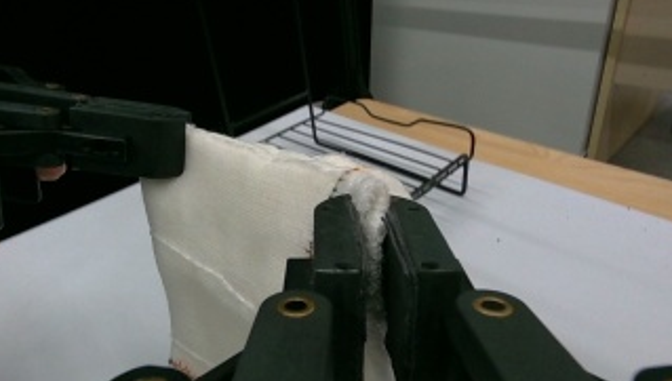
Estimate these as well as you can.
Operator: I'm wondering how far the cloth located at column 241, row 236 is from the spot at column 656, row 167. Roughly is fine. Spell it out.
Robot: one thousand six hundred ninety-two millimetres
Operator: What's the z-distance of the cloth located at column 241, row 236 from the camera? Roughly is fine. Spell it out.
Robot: one hundred sixty-eight millimetres
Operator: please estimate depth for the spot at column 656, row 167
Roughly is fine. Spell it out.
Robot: one thousand four hundred eighty-one millimetres
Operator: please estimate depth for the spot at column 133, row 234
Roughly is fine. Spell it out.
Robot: four hundred twenty-four millimetres
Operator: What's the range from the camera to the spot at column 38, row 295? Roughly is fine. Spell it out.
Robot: three hundred sixty-five millimetres
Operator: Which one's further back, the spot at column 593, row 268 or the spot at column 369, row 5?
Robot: the spot at column 369, row 5
